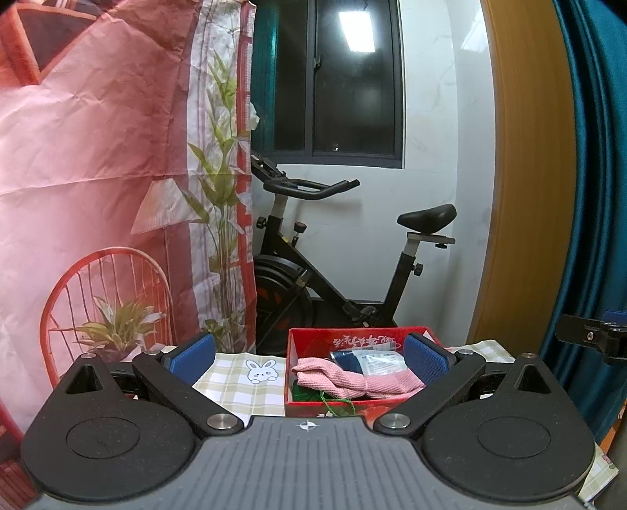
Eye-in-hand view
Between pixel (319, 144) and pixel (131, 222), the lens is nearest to pixel (131, 222).
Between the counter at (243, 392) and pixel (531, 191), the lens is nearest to the counter at (243, 392).
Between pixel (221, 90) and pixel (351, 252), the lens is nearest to pixel (221, 90).
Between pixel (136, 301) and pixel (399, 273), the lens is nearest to pixel (136, 301).
